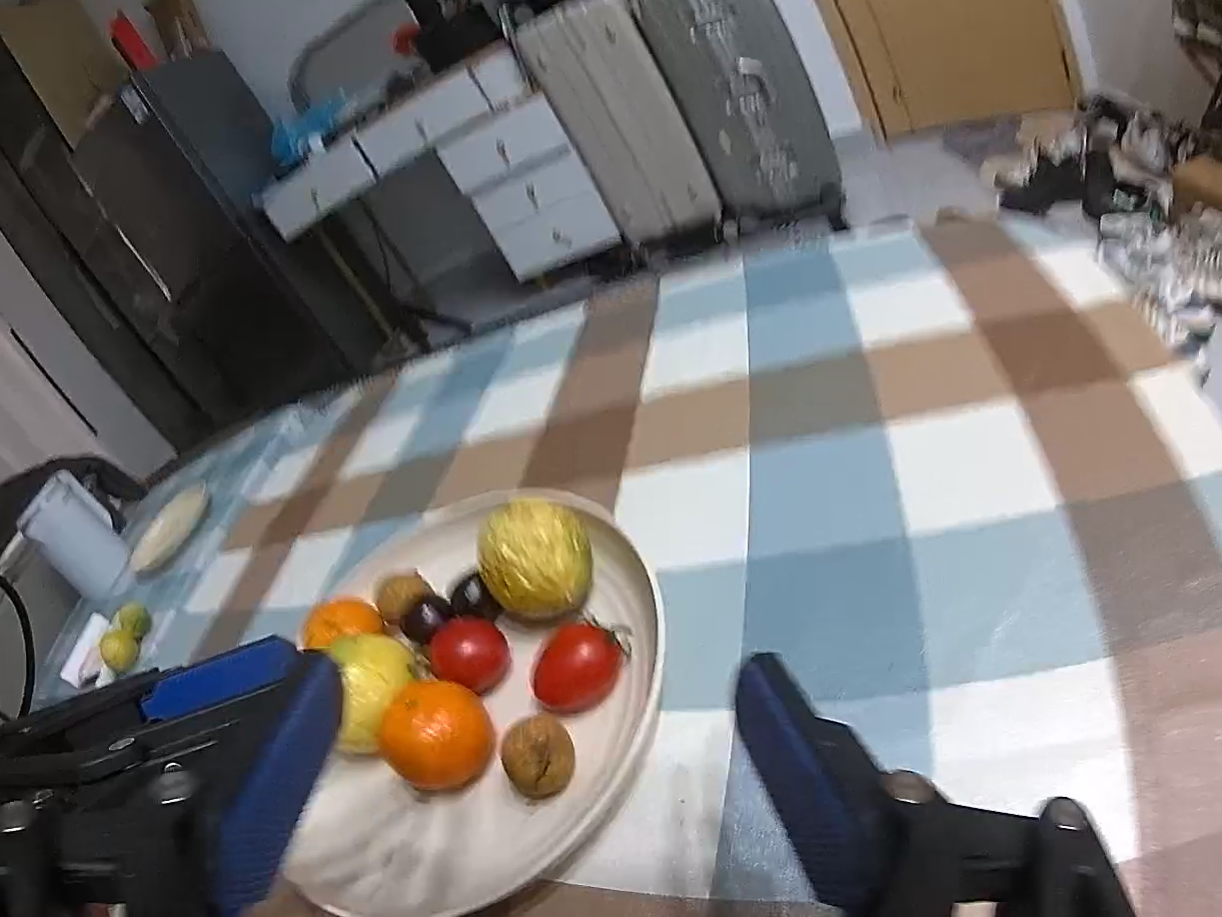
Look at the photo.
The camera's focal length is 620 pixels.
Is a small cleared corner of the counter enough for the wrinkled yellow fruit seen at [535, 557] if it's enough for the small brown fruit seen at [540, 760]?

no

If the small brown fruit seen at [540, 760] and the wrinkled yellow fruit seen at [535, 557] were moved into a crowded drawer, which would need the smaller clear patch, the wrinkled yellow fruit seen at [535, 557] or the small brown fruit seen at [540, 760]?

the small brown fruit

